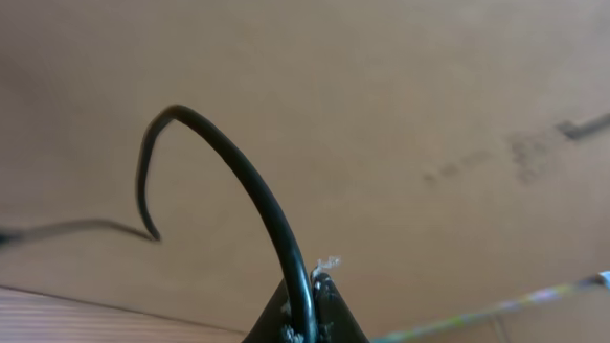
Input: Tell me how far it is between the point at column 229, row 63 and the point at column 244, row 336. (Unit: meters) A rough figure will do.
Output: approximately 0.67 meters
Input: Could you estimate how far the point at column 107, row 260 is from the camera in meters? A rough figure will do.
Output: approximately 0.44 meters
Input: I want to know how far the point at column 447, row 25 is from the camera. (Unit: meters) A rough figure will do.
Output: approximately 0.26 meters
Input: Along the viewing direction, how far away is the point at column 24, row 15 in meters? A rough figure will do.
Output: approximately 0.21 meters
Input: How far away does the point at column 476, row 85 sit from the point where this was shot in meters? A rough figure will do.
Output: approximately 0.31 meters
